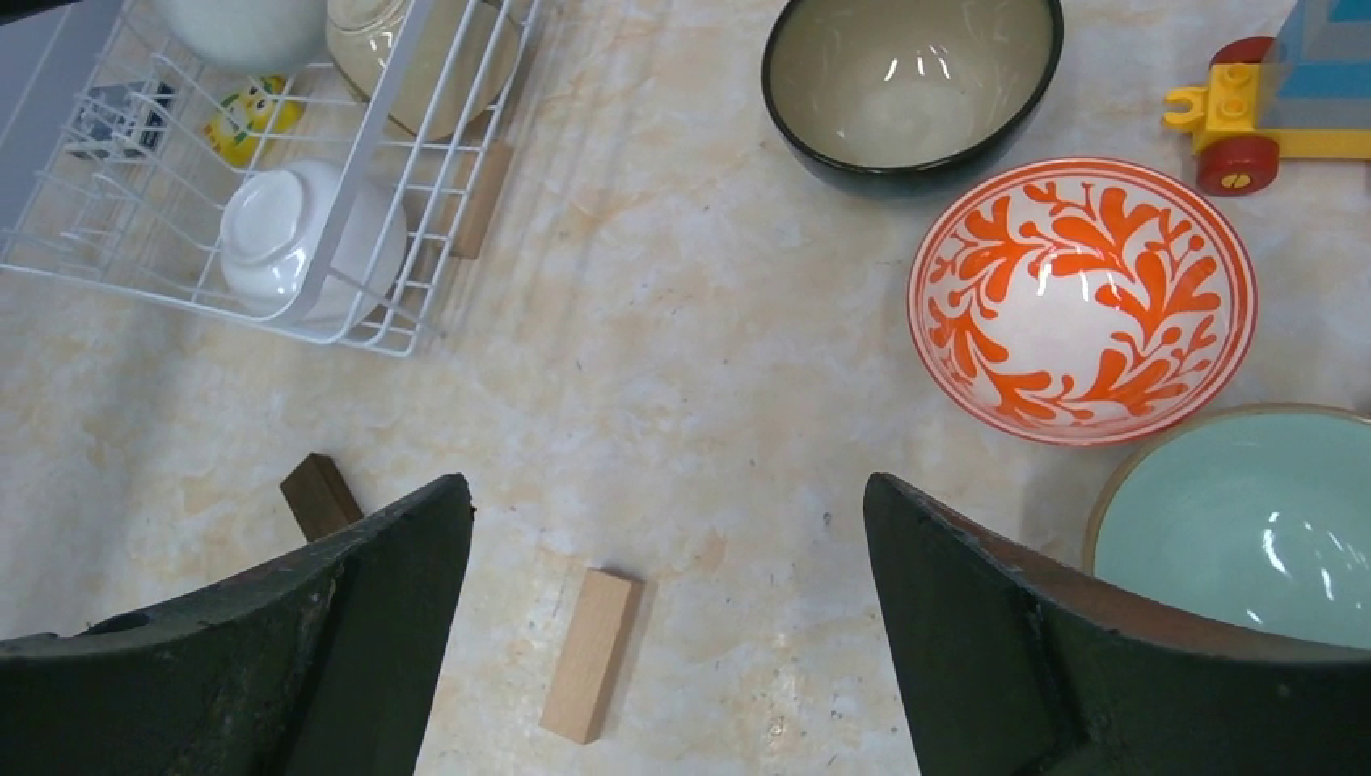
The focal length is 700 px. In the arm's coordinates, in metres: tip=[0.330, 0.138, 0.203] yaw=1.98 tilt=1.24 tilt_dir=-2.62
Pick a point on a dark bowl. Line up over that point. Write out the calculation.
Dark bowl: at (914, 83)
Going straight down, the gripper lands at: (809, 574)
Error right in the picture ~ 0.072 m
Error up in the picture ~ 0.229 m
Picture right, in the arm's axes = (cos(yaw), sin(yaw)) = (cos(1.98), sin(1.98)) = (-0.398, 0.917)
Picture up, in the arm's axes = (-sin(yaw), cos(yaw)) = (-0.917, -0.398)
Move = error right * picture right + error up * picture up = 0.072 * (-0.398, 0.917) + 0.229 * (-0.917, -0.398) = (-0.239, -0.025) m
New position = tip + move = (0.330, 0.138) + (-0.239, -0.025) = (0.091, 0.113) m
Length of the move = sqrt((-0.239)**2 + (-0.025)**2) = 0.240 m
Lined up already (within 0.02 m)? 0.240 >= 0.02, so no
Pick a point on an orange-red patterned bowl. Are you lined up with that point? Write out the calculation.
Orange-red patterned bowl: at (1082, 298)
Going straight down, the gripper lands at: (809, 574)
Error right in the picture ~ 0.127 m
Error up in the picture ~ 0.107 m
Picture right, in the arm's axes = (cos(yaw), sin(yaw)) = (cos(1.98), sin(1.98)) = (-0.398, 0.917)
Picture up, in the arm's axes = (-sin(yaw), cos(yaw)) = (-0.917, -0.398)
Move = error right * picture right + error up * picture up = 0.127 * (-0.398, 0.917) + 0.107 * (-0.917, -0.398) = (-0.149, 0.074) m
New position = tip + move = (0.330, 0.138) + (-0.149, 0.074) = (0.181, 0.212) m
Length of the move = sqrt((-0.149)**2 + 0.074**2) = 0.166 m
Lined up (within 0.02 m)? 0.166 >= 0.02, so no
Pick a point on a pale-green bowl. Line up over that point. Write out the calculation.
Pale-green bowl: at (1245, 518)
Going straight down, the gripper lands at: (809, 574)
Error right in the picture ~ 0.159 m
Error up in the picture ~ 0.010 m
Picture right, in the arm's axes = (cos(yaw), sin(yaw)) = (cos(1.98), sin(1.98)) = (-0.398, 0.917)
Picture up, in the arm's axes = (-sin(yaw), cos(yaw)) = (-0.917, -0.398)
Move = error right * picture right + error up * picture up = 0.159 * (-0.398, 0.917) + 0.010 * (-0.917, -0.398) = (-0.072, 0.142) m
New position = tip + move = (0.330, 0.138) + (-0.072, 0.142) = (0.258, 0.280) m
Length of the move = sqrt((-0.072)**2 + 0.142**2) = 0.159 m
Lined up already (within 0.02 m)? 0.159 >= 0.02, so no
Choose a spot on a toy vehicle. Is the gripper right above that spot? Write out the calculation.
Toy vehicle: at (1278, 97)
Going straight down, the gripper lands at: (809, 574)
Error right in the picture ~ 0.198 m
Error up in the picture ~ 0.164 m
Picture right, in the arm's axes = (cos(yaw), sin(yaw)) = (cos(1.98), sin(1.98)) = (-0.398, 0.917)
Picture up, in the arm's axes = (-sin(yaw), cos(yaw)) = (-0.917, -0.398)
Move = error right * picture right + error up * picture up = 0.198 * (-0.398, 0.917) + 0.164 * (-0.917, -0.398) = (-0.229, 0.116) m
New position = tip + move = (0.330, 0.138) + (-0.229, 0.116) = (0.101, 0.254) m
Length of the move = sqrt((-0.229)**2 + 0.116**2) = 0.257 m
Lined up (within 0.02 m)? 0.257 >= 0.02, so no
